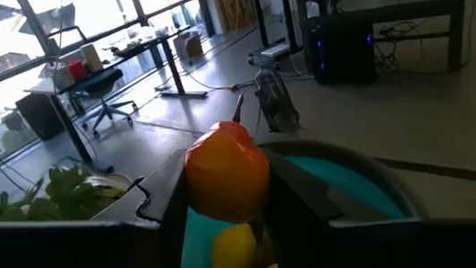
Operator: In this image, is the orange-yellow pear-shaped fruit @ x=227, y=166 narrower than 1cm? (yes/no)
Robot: No.
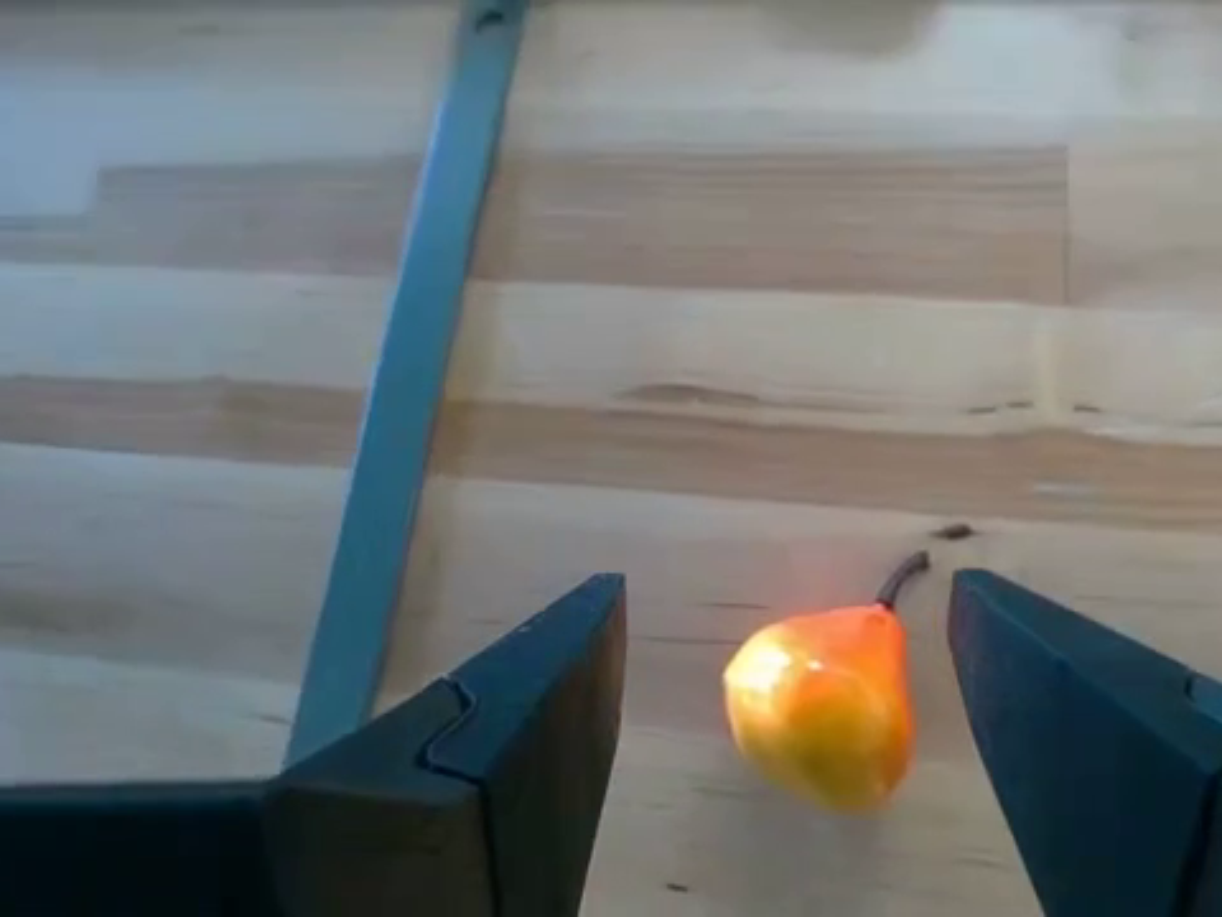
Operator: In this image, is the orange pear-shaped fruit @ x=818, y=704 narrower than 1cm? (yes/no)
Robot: No.
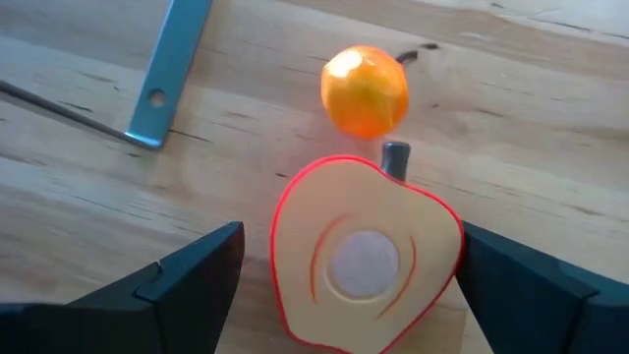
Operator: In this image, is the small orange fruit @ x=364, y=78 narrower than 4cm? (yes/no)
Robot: Yes.
